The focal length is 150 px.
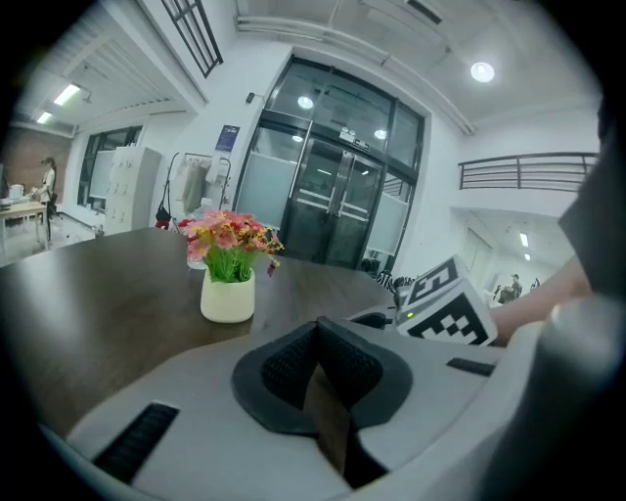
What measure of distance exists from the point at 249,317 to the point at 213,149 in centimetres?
268.2

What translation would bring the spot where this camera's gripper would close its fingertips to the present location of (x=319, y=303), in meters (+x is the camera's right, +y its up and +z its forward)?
(0.003, -0.097, 0.279)

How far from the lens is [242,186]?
7.622 ft

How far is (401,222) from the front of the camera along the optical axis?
3.137 m

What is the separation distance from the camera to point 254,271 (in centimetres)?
46.6

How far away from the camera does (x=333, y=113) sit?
2326 mm

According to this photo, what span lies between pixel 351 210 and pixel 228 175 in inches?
86.17

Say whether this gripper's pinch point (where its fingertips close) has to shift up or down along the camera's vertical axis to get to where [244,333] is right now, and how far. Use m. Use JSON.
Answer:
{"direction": "down", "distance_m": 0.091}

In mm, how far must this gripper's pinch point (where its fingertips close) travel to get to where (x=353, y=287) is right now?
499

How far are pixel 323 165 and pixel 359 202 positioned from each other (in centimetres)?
97.8

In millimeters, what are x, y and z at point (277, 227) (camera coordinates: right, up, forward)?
(-679, 382, 2598)

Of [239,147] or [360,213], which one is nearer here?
[239,147]

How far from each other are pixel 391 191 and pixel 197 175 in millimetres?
3534

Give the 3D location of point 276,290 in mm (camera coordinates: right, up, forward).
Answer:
(-108, -115, 395)

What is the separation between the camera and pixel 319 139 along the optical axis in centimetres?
235.3

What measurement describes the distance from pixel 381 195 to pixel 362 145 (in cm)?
109.1

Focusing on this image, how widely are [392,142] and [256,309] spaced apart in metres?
3.920

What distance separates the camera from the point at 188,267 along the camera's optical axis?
0.348m

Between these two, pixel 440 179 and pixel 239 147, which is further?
pixel 440 179

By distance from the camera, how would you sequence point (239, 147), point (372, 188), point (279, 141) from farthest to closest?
point (372, 188)
point (279, 141)
point (239, 147)

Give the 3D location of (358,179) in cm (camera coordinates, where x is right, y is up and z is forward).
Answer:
(84.2, 135.0, 267.7)

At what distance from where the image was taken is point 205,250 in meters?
0.177

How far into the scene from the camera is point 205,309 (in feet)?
0.709

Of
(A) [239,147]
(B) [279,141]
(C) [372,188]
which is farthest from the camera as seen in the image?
(C) [372,188]

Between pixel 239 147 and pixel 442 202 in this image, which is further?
pixel 442 202

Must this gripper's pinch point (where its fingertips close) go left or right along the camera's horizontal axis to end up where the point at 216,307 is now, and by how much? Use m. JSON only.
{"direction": "left", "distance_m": 0.177}

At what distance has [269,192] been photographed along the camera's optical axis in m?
2.443
